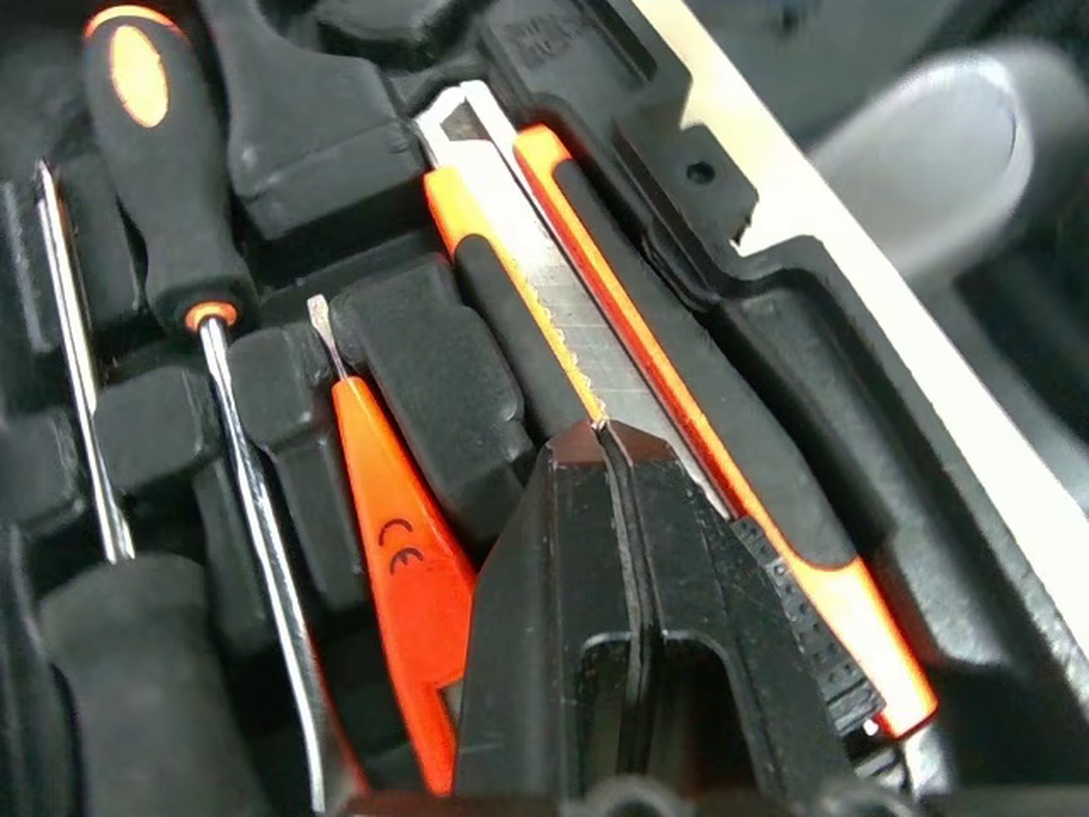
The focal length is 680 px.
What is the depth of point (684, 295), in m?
0.116
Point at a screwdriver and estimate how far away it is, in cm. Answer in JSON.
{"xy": [417, 565], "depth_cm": 9.9}
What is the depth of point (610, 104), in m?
0.128
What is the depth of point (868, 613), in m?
0.095
